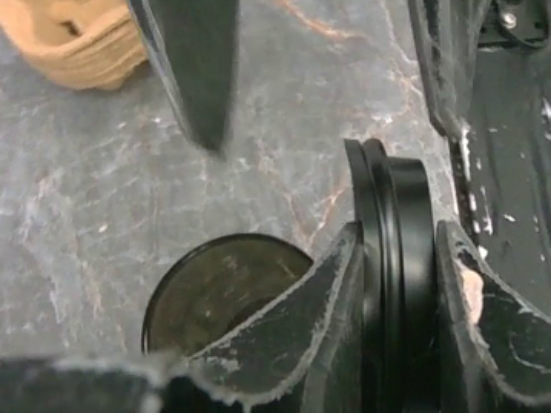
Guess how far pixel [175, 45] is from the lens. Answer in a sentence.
Pixel [175, 45] sits about 16.0 centimeters away.
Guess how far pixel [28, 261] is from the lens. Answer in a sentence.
Pixel [28, 261] sits about 45.2 centimeters away.
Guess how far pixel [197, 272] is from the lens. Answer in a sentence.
Pixel [197, 272] sits about 33.3 centimeters away.
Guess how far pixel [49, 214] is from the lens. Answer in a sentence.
Pixel [49, 214] sits about 46.1 centimeters away.
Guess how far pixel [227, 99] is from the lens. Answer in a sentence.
Pixel [227, 99] sits about 17.7 centimeters away.
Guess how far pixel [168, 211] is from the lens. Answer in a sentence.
Pixel [168, 211] sits about 44.7 centimeters away.
